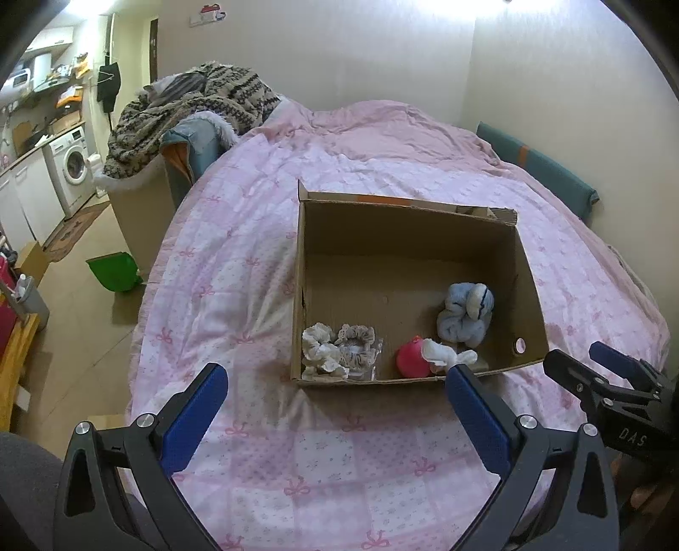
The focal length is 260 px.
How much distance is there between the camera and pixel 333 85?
1.268 meters

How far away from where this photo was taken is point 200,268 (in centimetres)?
35.5

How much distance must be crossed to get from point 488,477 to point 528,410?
0.111 meters

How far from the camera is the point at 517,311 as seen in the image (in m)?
0.284

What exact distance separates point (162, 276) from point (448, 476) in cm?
44.5

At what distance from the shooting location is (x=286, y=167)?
63.3cm

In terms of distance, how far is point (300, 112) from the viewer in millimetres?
1222

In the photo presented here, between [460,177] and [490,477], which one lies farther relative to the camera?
[460,177]

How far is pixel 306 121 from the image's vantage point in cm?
121.6

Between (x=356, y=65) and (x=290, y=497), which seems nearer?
(x=290, y=497)

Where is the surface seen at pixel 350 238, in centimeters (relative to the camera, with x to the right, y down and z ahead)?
(1.7, -6.3, 32.6)

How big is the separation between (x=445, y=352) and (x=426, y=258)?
156 mm

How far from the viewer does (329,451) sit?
0.733ft

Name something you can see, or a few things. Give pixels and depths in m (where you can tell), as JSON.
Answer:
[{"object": "green dustpan", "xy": [114, 271], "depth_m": 0.801}, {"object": "pink quilt", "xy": [238, 254], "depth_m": 0.394}, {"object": "open cardboard box", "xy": [407, 221], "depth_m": 0.294}, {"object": "blue rolled sock", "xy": [465, 315], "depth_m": 0.301}, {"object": "pink duck toy", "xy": [410, 360], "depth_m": 0.275}, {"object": "washing machine", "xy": [71, 163]}]

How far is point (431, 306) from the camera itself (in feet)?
1.115

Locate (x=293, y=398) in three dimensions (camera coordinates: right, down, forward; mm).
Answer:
(-47, 119, 262)

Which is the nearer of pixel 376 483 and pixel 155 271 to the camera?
pixel 376 483

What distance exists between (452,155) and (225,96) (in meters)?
1.040
